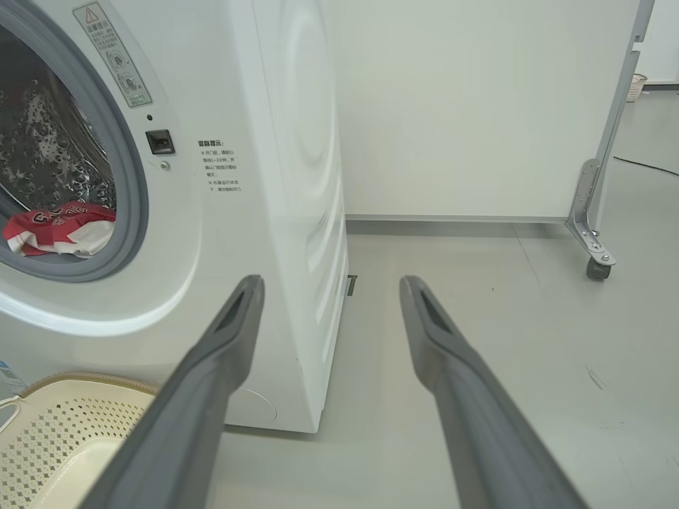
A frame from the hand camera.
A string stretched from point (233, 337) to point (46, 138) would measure 61.8 centimetres.
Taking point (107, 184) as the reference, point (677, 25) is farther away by 165.6 centimetres.
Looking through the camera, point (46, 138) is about 49.8 centimetres away.
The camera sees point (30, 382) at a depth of 52.6 centimetres.
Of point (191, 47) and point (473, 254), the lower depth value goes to point (191, 47).
